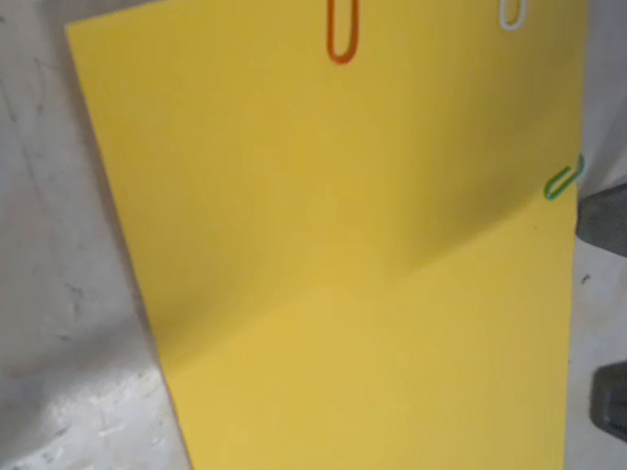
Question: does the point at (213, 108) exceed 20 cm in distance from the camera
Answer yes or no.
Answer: No

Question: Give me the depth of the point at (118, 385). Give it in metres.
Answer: I'd say 0.10 m.

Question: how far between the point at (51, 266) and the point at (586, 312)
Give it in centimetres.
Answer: My estimate is 19 cm.

